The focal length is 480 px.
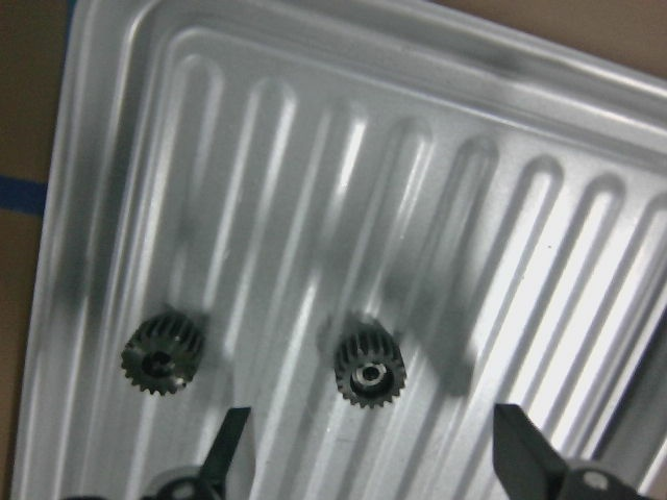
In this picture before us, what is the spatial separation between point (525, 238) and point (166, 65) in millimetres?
115

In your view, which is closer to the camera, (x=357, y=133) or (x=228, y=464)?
(x=228, y=464)

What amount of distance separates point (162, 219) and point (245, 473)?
7.6 cm

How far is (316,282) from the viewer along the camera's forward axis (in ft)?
0.490

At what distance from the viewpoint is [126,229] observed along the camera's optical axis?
14.3 centimetres

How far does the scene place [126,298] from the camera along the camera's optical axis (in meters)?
0.149

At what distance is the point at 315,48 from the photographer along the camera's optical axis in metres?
0.132

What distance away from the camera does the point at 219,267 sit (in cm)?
14.7

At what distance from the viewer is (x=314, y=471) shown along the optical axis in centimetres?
16.8

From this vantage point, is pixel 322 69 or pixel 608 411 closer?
pixel 322 69

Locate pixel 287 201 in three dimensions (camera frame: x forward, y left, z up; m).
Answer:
(0.142, 0.014, 0.014)

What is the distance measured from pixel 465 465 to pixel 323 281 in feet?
0.275

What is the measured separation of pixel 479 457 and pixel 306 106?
131 mm

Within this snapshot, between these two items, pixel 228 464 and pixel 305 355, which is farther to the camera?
pixel 305 355

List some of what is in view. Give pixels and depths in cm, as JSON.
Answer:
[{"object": "ribbed metal tray", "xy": [314, 126], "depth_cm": 13.7}]

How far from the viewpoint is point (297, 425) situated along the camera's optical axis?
0.162m

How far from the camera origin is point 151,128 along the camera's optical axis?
13.5cm

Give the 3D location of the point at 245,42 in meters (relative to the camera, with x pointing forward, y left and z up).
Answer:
(0.131, 0.024, 0.056)
